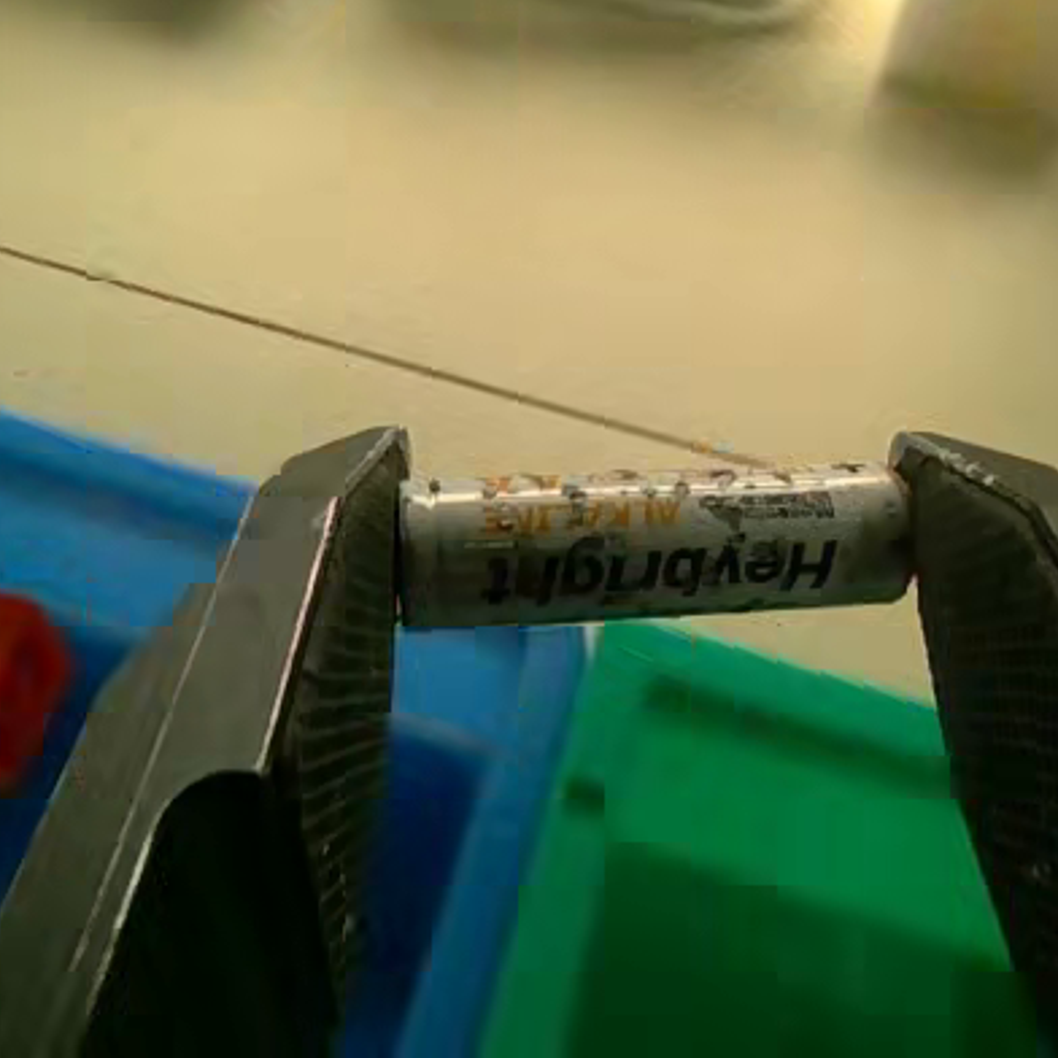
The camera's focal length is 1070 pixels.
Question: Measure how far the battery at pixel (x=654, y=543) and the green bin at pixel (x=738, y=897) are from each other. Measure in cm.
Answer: I'd say 11.9 cm.

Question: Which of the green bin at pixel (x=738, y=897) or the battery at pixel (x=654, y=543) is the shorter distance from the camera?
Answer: Looks like the battery.

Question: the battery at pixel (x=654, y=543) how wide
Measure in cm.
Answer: 1.3 cm wide.

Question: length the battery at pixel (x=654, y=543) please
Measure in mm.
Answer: I'd put the battery at pixel (x=654, y=543) at 46 mm.

